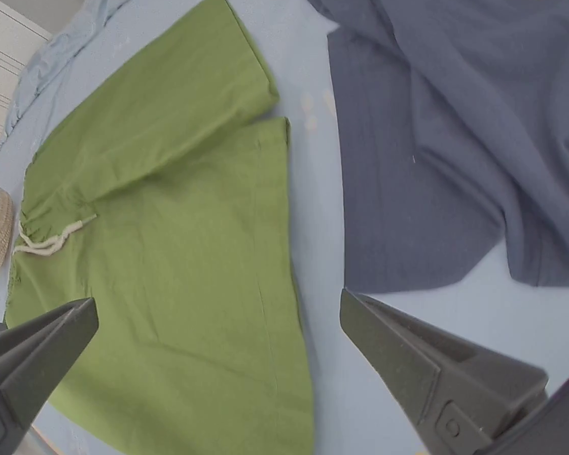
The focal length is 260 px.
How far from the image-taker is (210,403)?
0.521 feet

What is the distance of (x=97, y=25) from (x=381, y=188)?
30.07 inches

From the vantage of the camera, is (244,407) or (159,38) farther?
(159,38)

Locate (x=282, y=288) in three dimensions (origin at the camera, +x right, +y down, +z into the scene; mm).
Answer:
(-1, 35, 155)

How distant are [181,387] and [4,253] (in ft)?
1.751

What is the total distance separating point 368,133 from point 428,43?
69mm

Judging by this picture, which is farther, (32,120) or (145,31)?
(32,120)

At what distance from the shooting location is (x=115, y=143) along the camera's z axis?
0.240m

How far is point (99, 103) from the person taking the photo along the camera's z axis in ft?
0.918

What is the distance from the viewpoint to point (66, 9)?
2.579 ft

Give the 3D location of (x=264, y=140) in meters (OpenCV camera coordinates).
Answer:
(-0.012, -0.058, 0.171)

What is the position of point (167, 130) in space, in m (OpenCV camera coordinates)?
(-0.094, -0.078, 0.189)

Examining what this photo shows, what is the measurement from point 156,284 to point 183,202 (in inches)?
2.82

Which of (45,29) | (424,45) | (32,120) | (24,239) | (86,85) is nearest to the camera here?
(424,45)

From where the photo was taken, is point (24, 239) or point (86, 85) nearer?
point (24, 239)

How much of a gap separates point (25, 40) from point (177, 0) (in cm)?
132.5

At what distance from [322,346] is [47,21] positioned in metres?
1.692

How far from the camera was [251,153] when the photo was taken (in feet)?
0.568

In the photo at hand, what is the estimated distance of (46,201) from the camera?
0.255m

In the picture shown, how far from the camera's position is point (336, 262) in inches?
6.21

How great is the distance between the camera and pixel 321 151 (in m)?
0.172

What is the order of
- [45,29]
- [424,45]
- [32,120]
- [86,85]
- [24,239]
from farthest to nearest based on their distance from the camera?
[45,29], [32,120], [86,85], [24,239], [424,45]

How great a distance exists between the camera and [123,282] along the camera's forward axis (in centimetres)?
21.4
